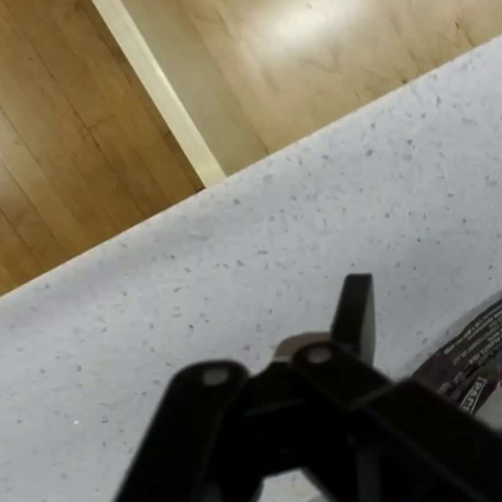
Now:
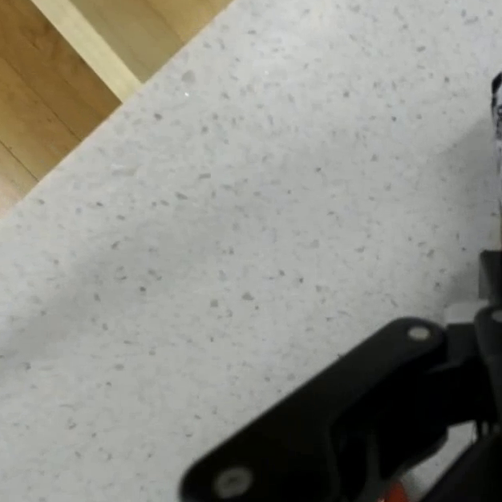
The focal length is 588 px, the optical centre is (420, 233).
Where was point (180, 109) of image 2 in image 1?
[255, 201]
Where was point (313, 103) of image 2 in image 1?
[358, 215]
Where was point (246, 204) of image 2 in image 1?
[289, 278]
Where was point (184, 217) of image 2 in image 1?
[237, 279]
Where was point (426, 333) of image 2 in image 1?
on the gripper
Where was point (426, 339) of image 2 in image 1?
on the gripper
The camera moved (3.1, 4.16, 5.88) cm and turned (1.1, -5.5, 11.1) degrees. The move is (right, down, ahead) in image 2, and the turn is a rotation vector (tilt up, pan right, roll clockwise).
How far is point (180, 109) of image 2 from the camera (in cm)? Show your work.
Match in image 1: (255, 201)
Lens distortion: small
Without the rotation = (255, 201) rotated by (-1.1, 5.5, -11.1) degrees = (312, 239)
Disparity in x = 312 - 180 = 132 px
Pixels from centre = 312 - 420 = -108 px
Depth = (focal length × move right - pixels from centre × move ahead) / disparity = (588 × 3.1 - (-108) × 5.88) / 132 = (1822.8 - (-635.04)) / 132 = 2457.84 / 132 = 18.6 cm
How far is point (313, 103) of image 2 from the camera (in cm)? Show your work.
Match in image 1: (358, 215)
Lens distortion: small
Without the rotation = (358, 215) rotated by (-1.1, 5.5, -11.1) degrees = (413, 233)
Disparity in y = 233 - 103 = 130 px
Pixels from centre = 233 - 233 = 0 px
Depth = (focal length × move down - pixels from centre × move ahead) / disparity = (588 × 4.16 - 0 × 5.88) / 130 = (2446.08 - 0) / 130 = 2446.08 / 130 = 18.8 cm
